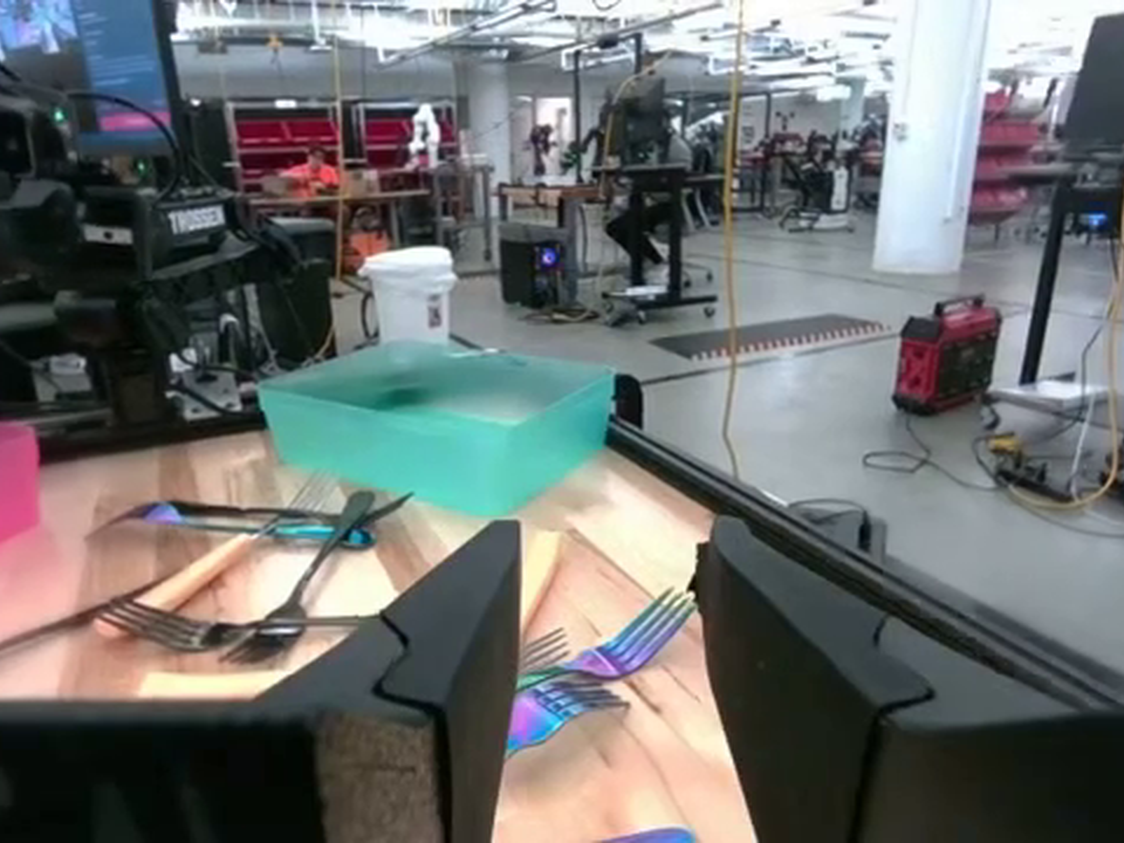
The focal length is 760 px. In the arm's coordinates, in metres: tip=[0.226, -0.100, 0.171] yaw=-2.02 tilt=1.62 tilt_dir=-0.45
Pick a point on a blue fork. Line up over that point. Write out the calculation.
Blue fork: at (612, 659)
Where the gripper would land: below the picture
Offset right in the picture ≈ 0.025 m
Offset up in the picture ≈ 0.227 m
Picture right, in the arm's axes = (cos(yaw), sin(yaw)) = (cos(-2.02), sin(-2.02)) = (-0.434, -0.901)
Picture up, in the arm's axes = (-sin(yaw), cos(yaw)) = (0.901, -0.434)
Move = offset right × picture right + offset up × picture up = 0.025 × (-0.434, -0.901) + 0.227 × (0.901, -0.434) = (0.194, -0.121) m
Goal = tip + move = (0.226, -0.100) + (0.194, -0.121) = (0.420, -0.221) m
Length of the move = √(0.194² + (-0.121)²) = 0.229 m
Lined up before the move (within 0.02 m)? 0.229 ≥ 0.02, so no
